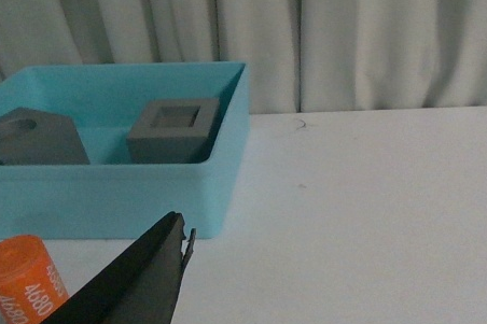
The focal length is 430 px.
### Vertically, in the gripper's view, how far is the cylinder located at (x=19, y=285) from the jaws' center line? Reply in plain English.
Viewed through the wrist-mounted camera, the cylinder located at (x=19, y=285) is displaced vertically from the gripper's boresight by 20cm down.

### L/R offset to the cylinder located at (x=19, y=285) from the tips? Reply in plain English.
Taken left-right from the claw, the cylinder located at (x=19, y=285) is located 22cm to the left.

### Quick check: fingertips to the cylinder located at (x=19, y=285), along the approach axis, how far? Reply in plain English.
Along where the gripper points, the separation between its tips and the cylinder located at (x=19, y=285) is 14cm.

